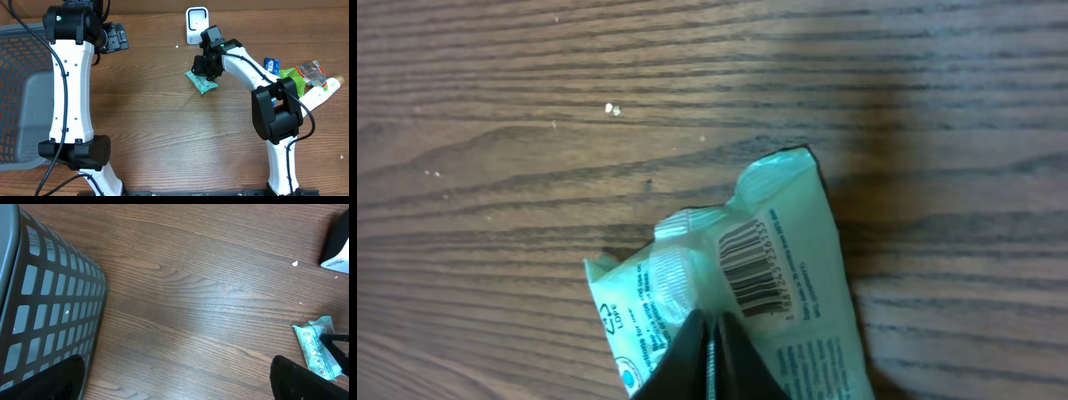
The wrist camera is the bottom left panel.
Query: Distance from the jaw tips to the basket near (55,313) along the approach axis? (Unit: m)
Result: 0.122 m
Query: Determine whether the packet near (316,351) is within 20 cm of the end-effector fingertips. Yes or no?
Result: no
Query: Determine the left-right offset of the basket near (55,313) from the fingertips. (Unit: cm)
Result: 15.1 cm to the left
